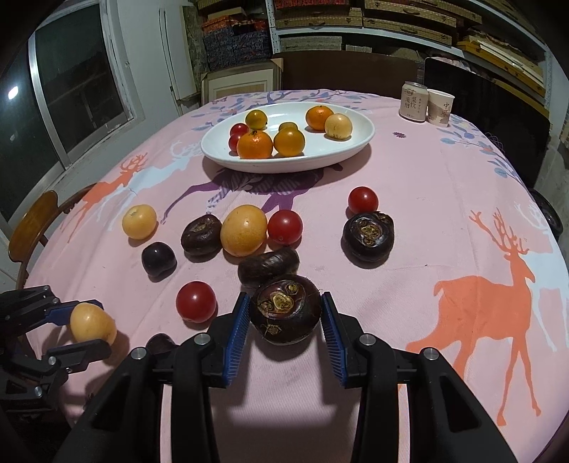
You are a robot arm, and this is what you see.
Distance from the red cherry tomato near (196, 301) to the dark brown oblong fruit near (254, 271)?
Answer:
around 0.046 metres
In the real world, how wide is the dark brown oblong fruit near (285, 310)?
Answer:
around 0.039 metres
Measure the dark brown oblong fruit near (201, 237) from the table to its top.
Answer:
around 0.020 metres
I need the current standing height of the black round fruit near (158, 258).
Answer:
around 0.025 metres
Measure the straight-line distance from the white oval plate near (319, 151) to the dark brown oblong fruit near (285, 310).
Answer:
around 0.236 metres
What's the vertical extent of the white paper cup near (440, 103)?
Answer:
around 0.083 metres
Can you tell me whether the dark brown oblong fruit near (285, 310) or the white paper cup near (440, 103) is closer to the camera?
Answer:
the dark brown oblong fruit
